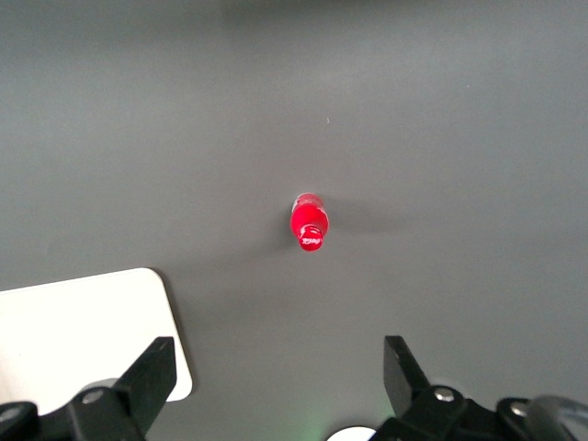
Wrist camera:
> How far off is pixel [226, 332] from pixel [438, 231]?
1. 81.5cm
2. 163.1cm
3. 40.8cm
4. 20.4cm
3
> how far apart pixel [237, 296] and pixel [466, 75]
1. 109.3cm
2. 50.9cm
2
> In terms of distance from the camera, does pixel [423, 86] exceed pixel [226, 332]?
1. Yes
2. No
2
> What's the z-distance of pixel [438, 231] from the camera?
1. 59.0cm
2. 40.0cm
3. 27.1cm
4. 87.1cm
1
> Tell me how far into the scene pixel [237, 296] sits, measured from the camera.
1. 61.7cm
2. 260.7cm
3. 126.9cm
1
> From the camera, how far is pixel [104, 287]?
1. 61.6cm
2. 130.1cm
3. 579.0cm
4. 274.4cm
1
